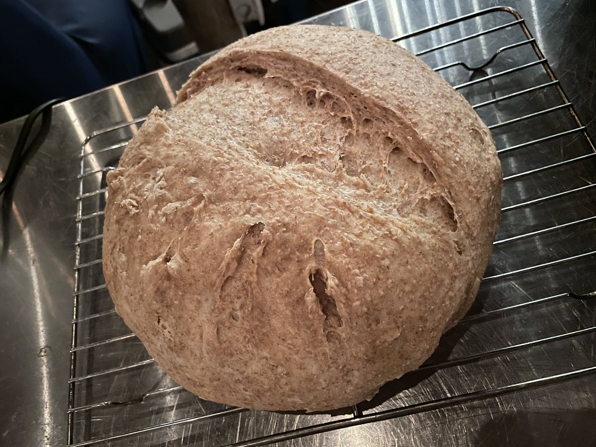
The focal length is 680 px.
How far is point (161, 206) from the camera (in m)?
0.391
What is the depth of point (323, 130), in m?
0.408
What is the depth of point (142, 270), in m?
0.386
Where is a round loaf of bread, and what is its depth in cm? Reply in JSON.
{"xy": [303, 219], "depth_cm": 36.4}
